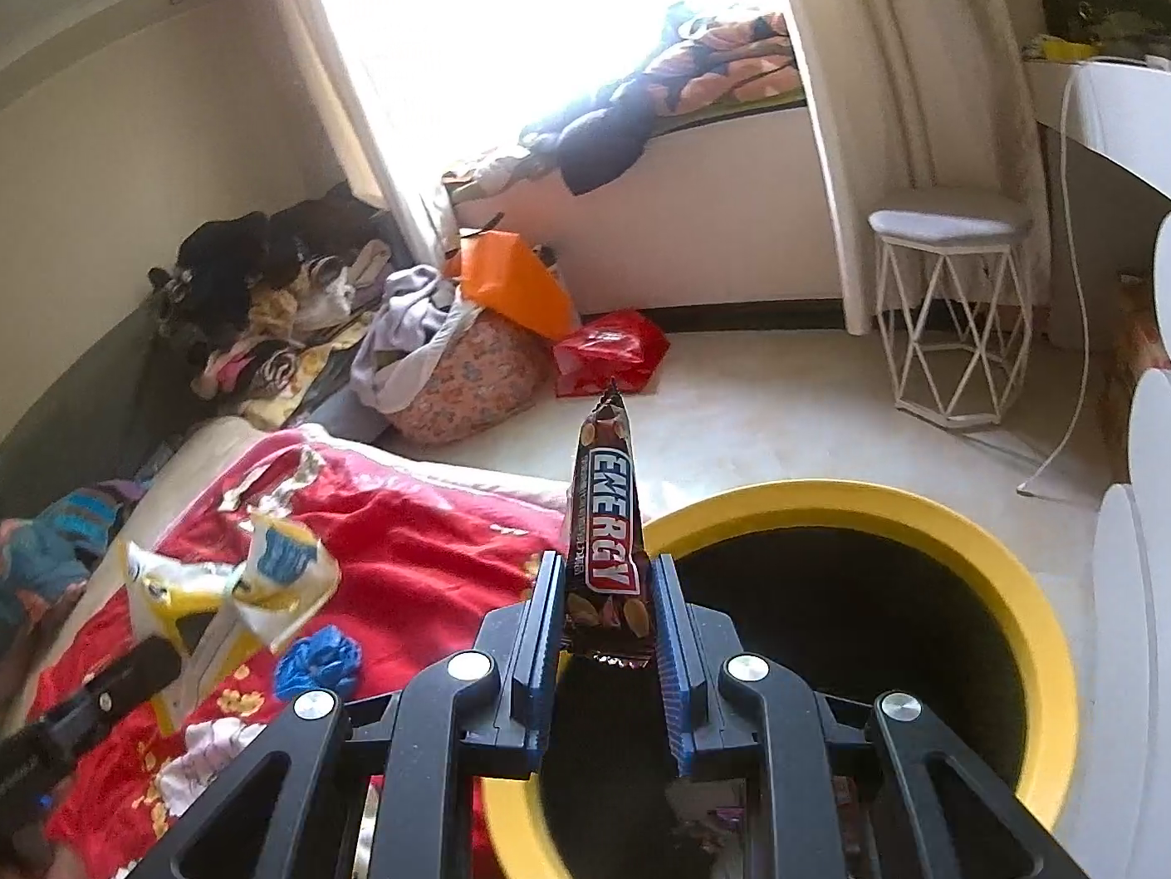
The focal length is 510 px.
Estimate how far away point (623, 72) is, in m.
1.18
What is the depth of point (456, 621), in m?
0.30
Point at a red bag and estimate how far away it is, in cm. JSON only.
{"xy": [612, 352], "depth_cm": 150.3}
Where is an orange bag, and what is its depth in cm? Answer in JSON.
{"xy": [512, 282], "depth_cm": 149.6}
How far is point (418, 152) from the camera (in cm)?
163.0
